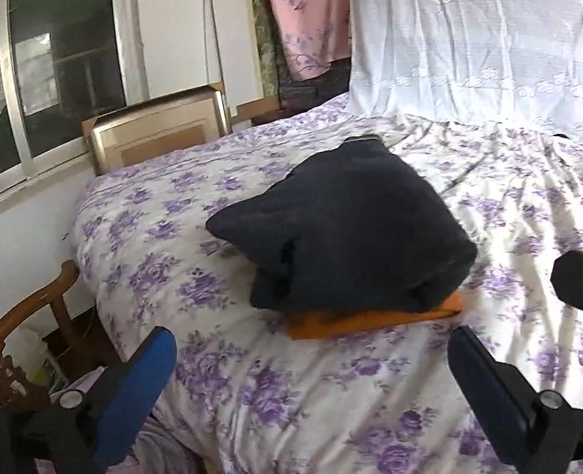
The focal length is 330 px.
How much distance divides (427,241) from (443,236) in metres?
0.01

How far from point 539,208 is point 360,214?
366 mm

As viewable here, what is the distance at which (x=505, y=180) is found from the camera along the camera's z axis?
1.606 ft

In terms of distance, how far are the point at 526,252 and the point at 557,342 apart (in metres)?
0.15

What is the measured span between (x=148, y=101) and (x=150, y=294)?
3.764 ft

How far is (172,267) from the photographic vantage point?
349 mm

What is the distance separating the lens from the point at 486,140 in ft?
2.21

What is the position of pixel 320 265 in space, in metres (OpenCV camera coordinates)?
(0.019, 0.019, 0.215)

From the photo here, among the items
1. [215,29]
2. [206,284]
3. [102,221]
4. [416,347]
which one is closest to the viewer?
[416,347]

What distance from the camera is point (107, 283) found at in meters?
0.38

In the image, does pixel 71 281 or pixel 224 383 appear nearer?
pixel 224 383

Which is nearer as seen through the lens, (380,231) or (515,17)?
(380,231)

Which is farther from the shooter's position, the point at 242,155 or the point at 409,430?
the point at 242,155

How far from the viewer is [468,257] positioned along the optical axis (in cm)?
21.2

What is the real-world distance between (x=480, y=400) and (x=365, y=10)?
1.09 m

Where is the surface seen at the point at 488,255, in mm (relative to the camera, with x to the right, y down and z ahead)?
(225, 21, 329)

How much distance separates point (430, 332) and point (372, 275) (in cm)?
7.7

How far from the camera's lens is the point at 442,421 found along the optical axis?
0.553ft

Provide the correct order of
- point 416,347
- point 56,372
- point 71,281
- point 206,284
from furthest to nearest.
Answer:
point 56,372 → point 71,281 → point 206,284 → point 416,347

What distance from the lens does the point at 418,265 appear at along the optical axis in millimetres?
212

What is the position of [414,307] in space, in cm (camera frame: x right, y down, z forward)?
(8.7, 5.0, 22.1)

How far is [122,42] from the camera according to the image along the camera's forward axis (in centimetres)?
104.2

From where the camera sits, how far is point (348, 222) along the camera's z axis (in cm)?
23.6
